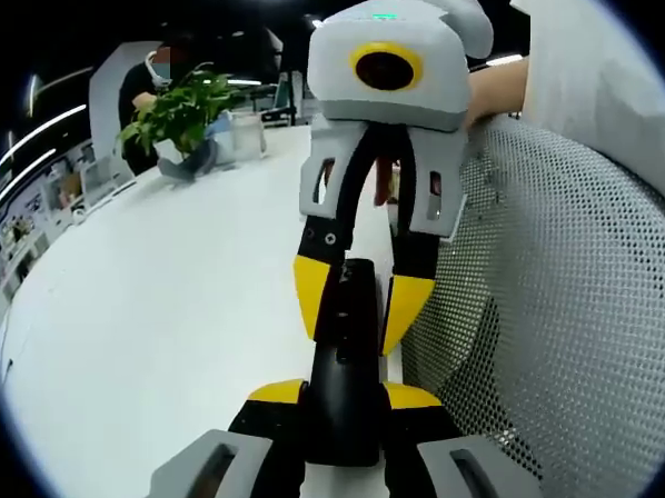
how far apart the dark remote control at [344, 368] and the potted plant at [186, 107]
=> around 660 mm
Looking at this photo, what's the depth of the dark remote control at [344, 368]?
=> around 110 mm
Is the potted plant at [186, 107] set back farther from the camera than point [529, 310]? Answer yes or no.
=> yes
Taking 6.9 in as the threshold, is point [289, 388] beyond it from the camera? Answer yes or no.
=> no
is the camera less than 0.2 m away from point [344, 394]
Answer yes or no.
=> yes
